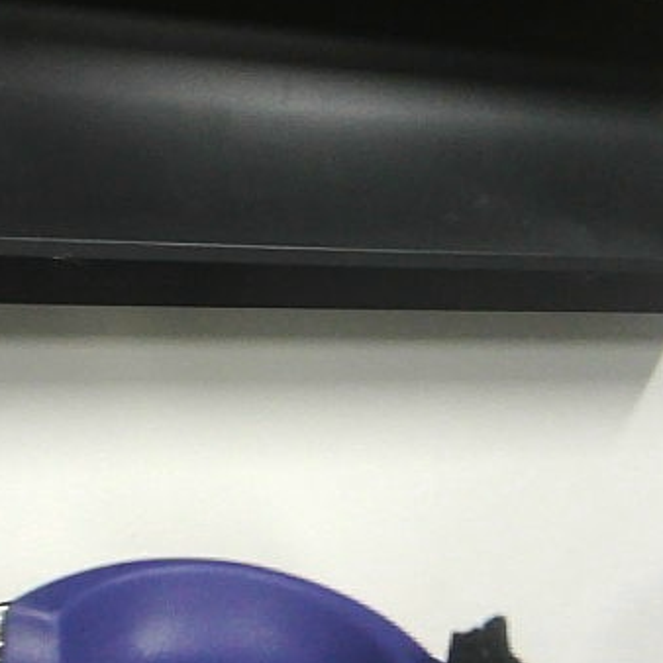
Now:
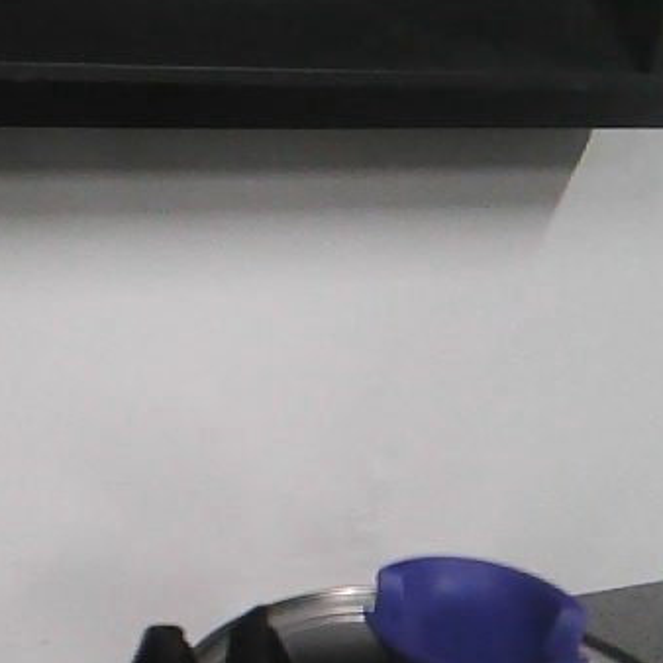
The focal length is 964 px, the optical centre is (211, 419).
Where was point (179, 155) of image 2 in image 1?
[230, 324]
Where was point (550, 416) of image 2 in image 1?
[633, 616]
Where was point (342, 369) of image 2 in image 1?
[400, 558]
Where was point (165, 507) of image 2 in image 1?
out of view
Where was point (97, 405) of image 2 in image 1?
hidden
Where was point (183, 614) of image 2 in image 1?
out of view
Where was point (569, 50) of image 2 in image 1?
out of view
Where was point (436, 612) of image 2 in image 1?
out of view
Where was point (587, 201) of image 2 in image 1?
out of view
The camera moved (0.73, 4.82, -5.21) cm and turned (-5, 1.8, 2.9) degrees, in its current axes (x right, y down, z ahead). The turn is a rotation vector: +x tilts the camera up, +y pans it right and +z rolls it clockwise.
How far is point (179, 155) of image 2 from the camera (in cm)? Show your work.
In image 1: (230, 324)
Lens distortion: small
Without the rotation = (230, 324) rotated by (5, -1.8, -2.9) degrees = (193, 238)
Shift in y = 238 - 155 = 83 px
Pixels from centre = 238 - 419 = -181 px
Depth = (focal length × move down - pixels from centre × move ahead) / shift = (964 × 4.82 - (-181) × (-5.21)) / 83 = (4646.48 - 943.01) / 83 = 3703.47 / 83 = 44.6 cm
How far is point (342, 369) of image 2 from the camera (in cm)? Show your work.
In image 1: (400, 558)
Lens distortion: small
Without the rotation = (400, 558) rotated by (5, -1.8, -2.9) degrees = (372, 464)
Shift in y = 464 - 369 = 95 px
Pixels from centre = 464 - 419 = 45 px
Depth = (focal length × move down - pixels from centre × move ahead) / shift = (964 × 4.82 - 45 × (-5.21)) / 95 = (4646.48 - (-234.45)) / 95 = 4880.93 / 95 = 51.4 cm
